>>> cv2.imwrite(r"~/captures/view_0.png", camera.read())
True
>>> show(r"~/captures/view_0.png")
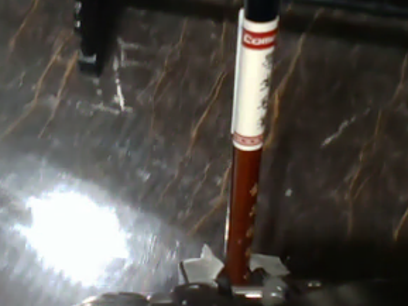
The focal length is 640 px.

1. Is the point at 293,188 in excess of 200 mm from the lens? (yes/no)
yes
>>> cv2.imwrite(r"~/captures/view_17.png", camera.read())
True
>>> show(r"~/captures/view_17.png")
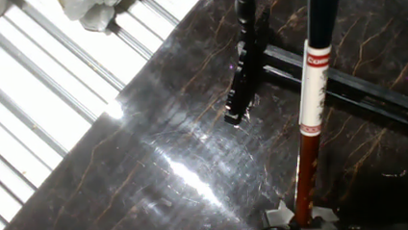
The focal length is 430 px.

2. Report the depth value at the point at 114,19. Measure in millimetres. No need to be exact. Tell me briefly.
479 mm, roughly.
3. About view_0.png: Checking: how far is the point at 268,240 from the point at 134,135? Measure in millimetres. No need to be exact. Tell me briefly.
The distance is about 115 mm.
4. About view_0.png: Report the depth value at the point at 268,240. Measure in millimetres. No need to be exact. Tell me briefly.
Close to 439 mm.
